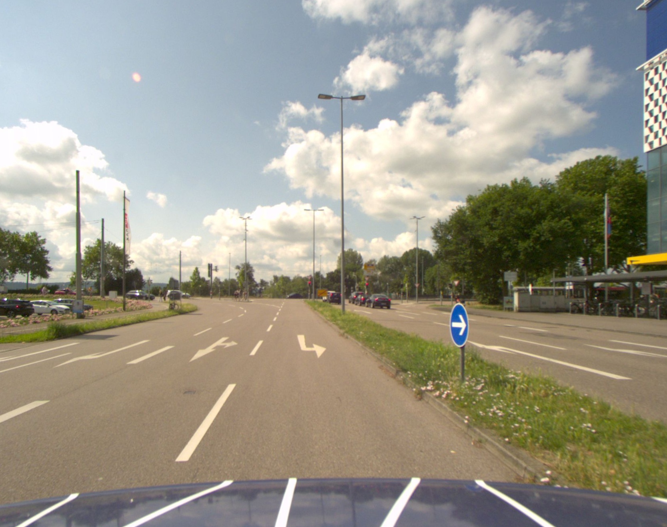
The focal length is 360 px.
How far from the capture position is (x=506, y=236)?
32009 mm

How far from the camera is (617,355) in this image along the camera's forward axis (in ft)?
34.4

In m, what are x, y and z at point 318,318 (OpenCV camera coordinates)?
(-1.11, 3.50, 22.61)

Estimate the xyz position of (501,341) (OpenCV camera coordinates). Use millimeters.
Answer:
(5437, 2650, 12560)

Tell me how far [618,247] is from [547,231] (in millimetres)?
30369

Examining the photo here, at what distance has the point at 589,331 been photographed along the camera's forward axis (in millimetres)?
18179

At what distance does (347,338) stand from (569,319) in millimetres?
17665

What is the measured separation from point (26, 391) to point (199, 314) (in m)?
24.5

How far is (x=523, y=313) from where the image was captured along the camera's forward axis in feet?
95.0

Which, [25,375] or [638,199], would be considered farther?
[638,199]

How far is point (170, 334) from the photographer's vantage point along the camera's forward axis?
15104 mm

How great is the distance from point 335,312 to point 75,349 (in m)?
15.6

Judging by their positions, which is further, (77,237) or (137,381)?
(77,237)

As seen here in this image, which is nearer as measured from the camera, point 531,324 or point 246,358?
point 246,358

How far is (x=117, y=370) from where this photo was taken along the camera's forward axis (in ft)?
25.9

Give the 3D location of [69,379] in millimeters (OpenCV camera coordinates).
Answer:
(-5737, 2494, 7079)

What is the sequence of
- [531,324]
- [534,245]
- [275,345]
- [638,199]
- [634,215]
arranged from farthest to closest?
[638,199] > [634,215] > [534,245] > [531,324] > [275,345]

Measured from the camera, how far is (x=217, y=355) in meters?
9.64

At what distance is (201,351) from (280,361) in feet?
10.7

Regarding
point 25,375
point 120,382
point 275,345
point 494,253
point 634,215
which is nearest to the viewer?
point 120,382

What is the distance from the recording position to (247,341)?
42.0ft

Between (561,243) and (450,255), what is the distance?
9142mm

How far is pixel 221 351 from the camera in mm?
10406
